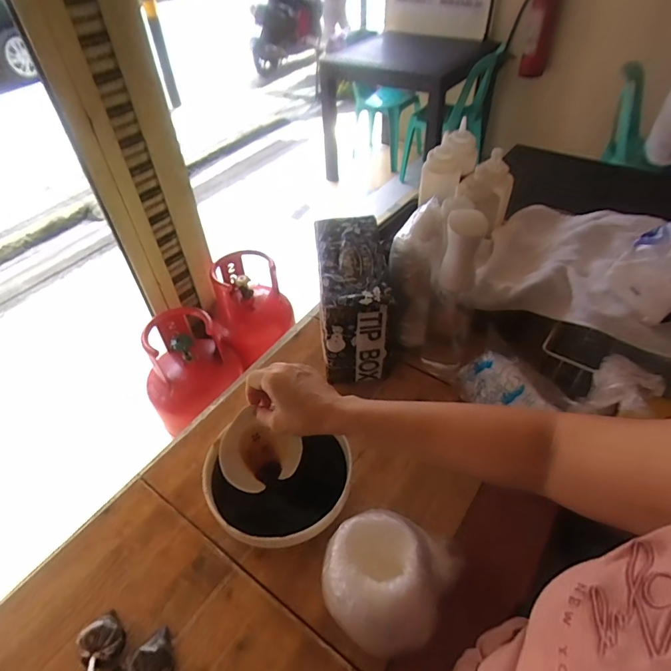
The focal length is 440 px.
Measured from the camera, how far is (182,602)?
0.514 metres

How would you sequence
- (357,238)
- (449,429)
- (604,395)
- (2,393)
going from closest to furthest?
(449,429) → (604,395) → (357,238) → (2,393)

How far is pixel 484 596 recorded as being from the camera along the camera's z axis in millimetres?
558

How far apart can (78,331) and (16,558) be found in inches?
40.03

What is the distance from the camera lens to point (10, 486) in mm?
1945

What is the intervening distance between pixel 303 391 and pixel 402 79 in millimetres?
2306

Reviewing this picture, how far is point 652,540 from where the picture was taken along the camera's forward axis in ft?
0.806

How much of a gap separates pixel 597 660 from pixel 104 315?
7.838 feet

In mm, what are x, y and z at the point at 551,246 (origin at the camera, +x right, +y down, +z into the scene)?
(356, -146, 725)

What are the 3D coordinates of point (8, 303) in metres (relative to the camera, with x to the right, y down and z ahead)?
(-1.560, -0.154, 2.104)

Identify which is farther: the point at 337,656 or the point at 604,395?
the point at 604,395

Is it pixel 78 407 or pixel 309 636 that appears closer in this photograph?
pixel 309 636

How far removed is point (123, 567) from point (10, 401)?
6.190 ft

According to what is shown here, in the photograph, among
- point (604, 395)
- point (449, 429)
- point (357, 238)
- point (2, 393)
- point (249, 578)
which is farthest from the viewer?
point (2, 393)

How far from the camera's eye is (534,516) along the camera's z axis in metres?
0.574

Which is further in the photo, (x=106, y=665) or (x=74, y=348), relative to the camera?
(x=74, y=348)

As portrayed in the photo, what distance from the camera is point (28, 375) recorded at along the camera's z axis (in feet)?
6.673

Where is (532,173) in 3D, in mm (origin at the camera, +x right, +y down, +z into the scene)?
(678, -557, 1514)

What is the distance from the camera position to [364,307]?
61.8 centimetres

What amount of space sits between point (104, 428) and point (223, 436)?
6.434ft

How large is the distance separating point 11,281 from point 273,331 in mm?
1801

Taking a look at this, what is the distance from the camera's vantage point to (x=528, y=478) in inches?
16.00

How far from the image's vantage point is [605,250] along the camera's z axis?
0.687m
